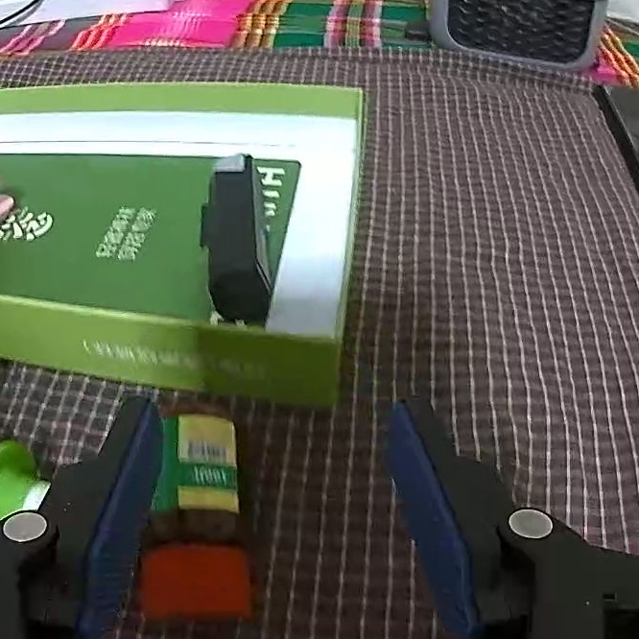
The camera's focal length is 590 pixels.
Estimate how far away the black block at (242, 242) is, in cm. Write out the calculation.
Actual size ≈ 2.3 cm
Endpoints: (204, 247), (269, 239)
Size in the image = √((269 − 204)² + (247 − 239)²) = 65 px
Distance from the camera = focal length × actual size / size in the image = 590 × 2.3 / 65 = 20.9 cm
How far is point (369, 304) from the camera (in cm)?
21.3
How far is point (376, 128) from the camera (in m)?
0.30
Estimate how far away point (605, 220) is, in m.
0.24
